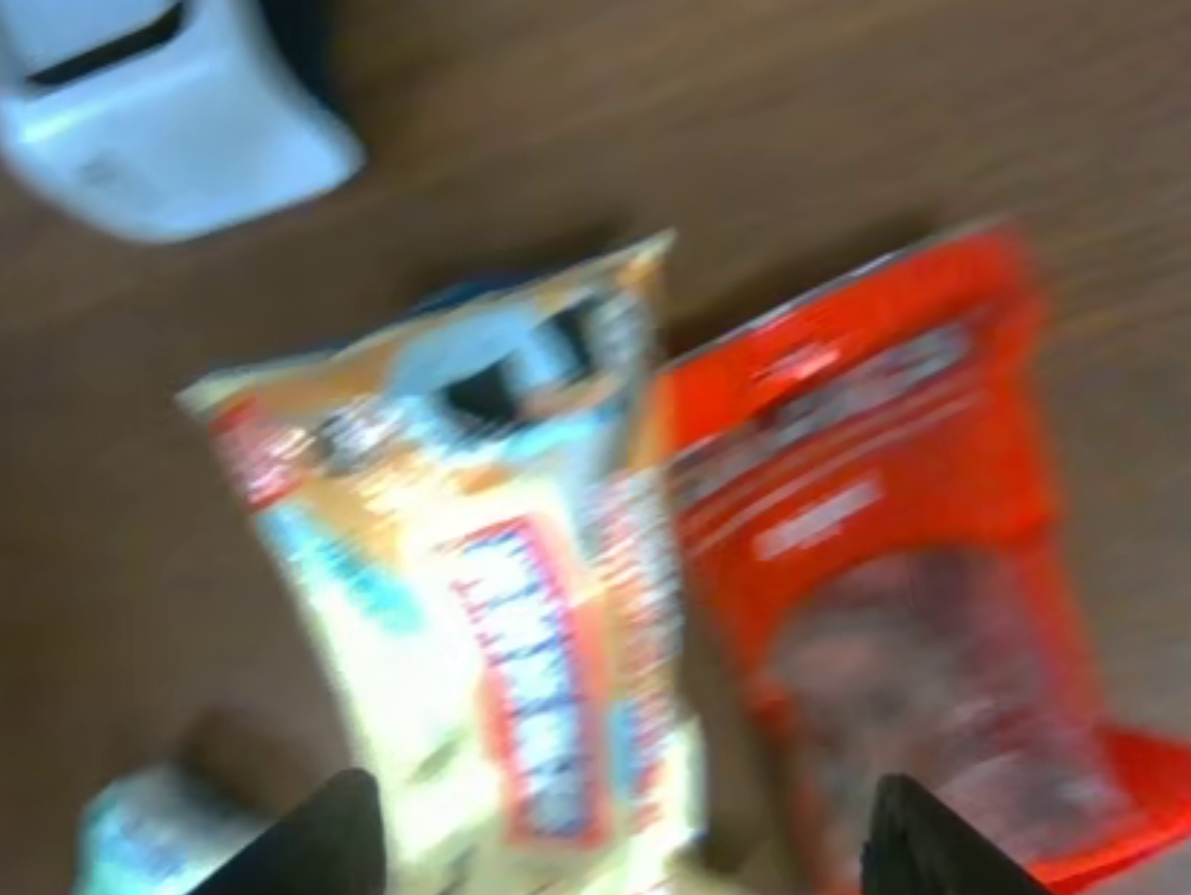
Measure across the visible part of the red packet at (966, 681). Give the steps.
Physical size ~ 16.7 cm
Edge pixels: (790, 306), (1065, 892)
Size in the image = sqrt((1065 - 790)**2 + (892 - 306)**2) = 647 px
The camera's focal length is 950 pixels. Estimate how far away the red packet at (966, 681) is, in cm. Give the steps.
Depth = focal length * physical size / size in the image = 950 * 16.7 / 647 = 24.5 cm
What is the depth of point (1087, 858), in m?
0.236
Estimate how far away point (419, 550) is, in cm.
23.8
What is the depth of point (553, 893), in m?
0.234
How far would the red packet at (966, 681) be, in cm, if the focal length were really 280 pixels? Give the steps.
Depth = focal length * physical size / size in the image = 280 * 16.7 / 647 = 7.2 cm
